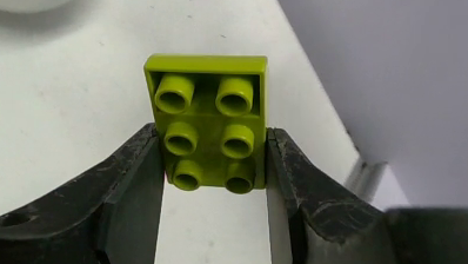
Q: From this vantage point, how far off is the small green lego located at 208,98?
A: 0.132 m
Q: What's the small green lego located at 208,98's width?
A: 0.032 m
